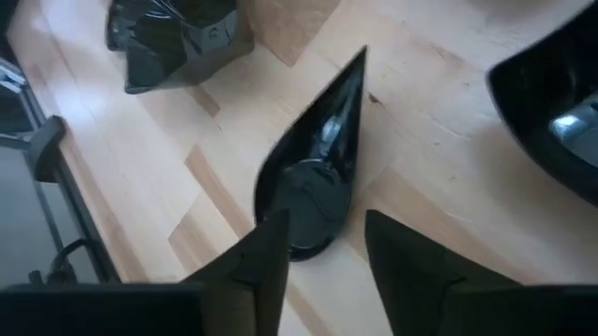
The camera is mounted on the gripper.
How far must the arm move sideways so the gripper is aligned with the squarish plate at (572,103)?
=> 2.9 in right.
